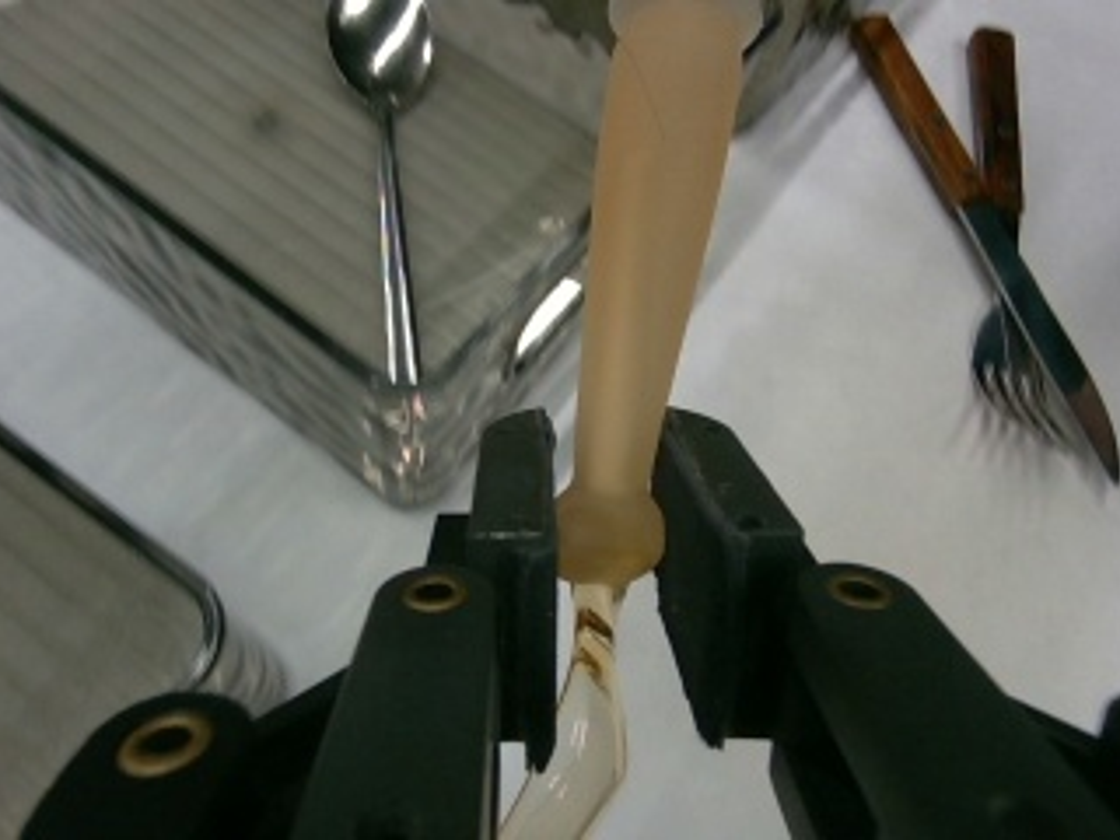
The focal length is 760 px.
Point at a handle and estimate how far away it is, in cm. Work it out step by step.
Location: (677, 61)
Opposite edges: (589, 283), (689, 299)
Size in pixels = sqrt((689 - 589)**2 + (299 - 283)**2) = 101 px
Real size ~ 1.1 cm
Depth = focal length * real size / size in pixels = 760 * 1.1 / 101 = 8.3 cm
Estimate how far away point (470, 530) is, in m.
0.079
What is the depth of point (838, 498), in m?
0.225
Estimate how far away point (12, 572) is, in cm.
18.6
